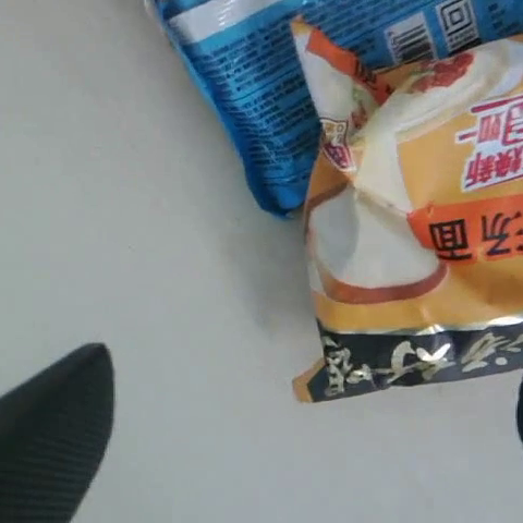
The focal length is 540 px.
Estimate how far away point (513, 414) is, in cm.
23.0
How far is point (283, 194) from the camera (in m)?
0.215
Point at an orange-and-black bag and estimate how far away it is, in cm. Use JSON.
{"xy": [493, 196], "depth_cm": 18.1}
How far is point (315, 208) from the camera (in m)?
0.185
